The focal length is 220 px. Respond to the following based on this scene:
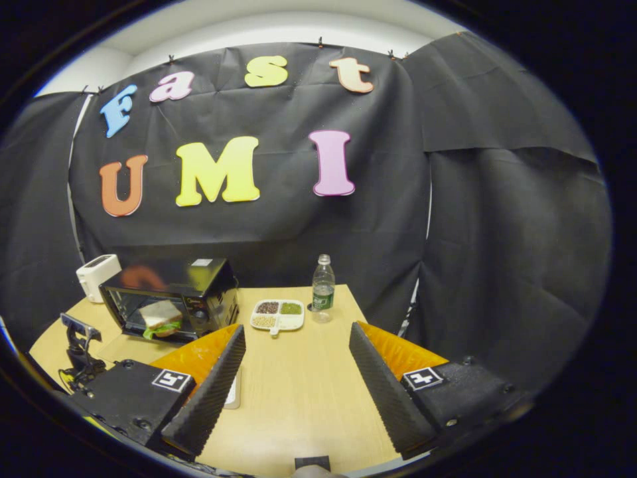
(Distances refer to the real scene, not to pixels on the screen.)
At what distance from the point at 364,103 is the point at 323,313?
892 mm

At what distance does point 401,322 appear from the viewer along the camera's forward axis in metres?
0.950

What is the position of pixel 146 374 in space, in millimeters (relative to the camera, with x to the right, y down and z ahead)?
(-73, 70, 51)

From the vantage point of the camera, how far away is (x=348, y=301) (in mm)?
674

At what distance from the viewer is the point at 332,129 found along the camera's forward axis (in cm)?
71.3

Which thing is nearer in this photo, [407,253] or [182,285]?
[182,285]

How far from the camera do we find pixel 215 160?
0.686 meters

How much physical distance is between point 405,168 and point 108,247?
4.525 feet

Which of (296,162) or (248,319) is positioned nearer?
(248,319)

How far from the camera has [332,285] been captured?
55.1 cm

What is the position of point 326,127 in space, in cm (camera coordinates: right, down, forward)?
(4.7, -48.2, 71.1)

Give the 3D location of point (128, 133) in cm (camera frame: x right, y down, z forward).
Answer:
(-81.1, -55.6, 53.0)

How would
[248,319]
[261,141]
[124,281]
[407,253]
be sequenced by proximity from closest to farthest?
[124,281]
[248,319]
[261,141]
[407,253]

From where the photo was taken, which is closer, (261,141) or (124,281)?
(124,281)

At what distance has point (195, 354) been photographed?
89mm

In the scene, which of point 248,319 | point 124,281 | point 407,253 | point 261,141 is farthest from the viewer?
point 407,253

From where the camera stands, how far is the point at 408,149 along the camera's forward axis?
0.751 metres

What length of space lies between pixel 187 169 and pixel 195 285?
0.557 metres

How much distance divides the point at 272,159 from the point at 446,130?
68.7 centimetres

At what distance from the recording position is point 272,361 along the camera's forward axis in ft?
1.331

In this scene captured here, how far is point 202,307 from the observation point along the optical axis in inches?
14.55

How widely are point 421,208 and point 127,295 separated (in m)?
1.110

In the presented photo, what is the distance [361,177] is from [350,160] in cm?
8.3
